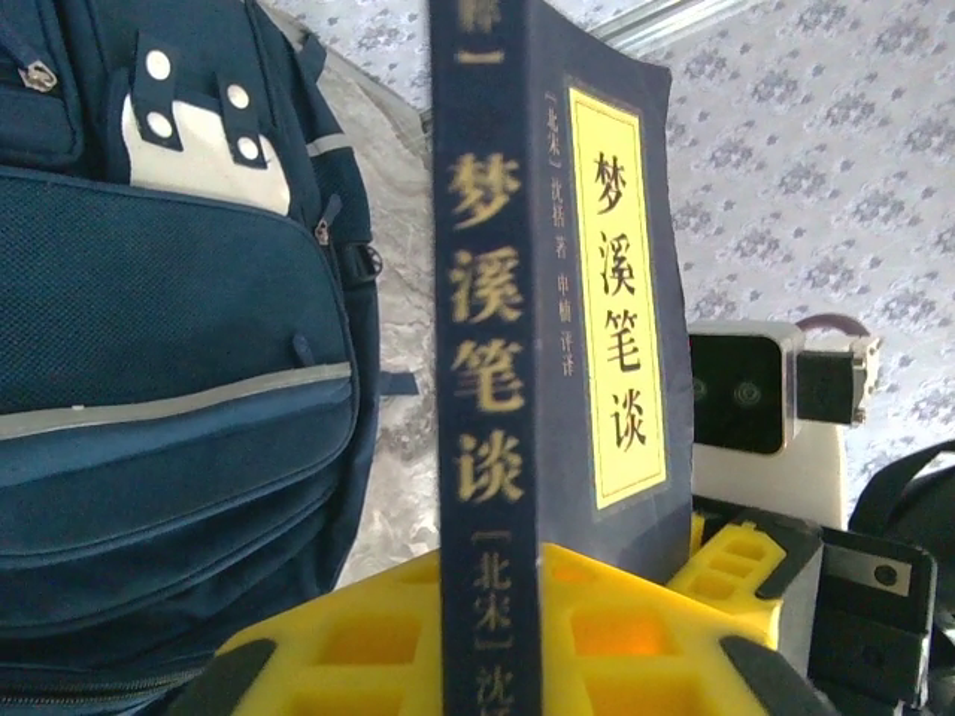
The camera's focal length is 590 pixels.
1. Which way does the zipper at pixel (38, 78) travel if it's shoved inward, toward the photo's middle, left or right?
right
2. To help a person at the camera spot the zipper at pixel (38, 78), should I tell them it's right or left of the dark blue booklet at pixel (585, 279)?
left
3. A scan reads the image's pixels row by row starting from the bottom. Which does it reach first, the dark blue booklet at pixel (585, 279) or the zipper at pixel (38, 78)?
the dark blue booklet
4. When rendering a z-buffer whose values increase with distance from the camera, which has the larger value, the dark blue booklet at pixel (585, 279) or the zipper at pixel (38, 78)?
the zipper
